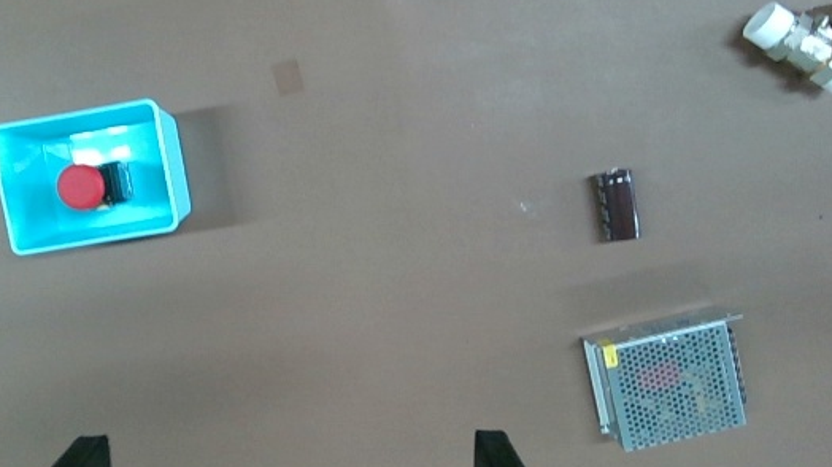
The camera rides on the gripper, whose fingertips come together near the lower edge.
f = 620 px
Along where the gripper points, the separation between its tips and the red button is thirty-four centimetres.
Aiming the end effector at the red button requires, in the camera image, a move up.
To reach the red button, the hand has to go left.
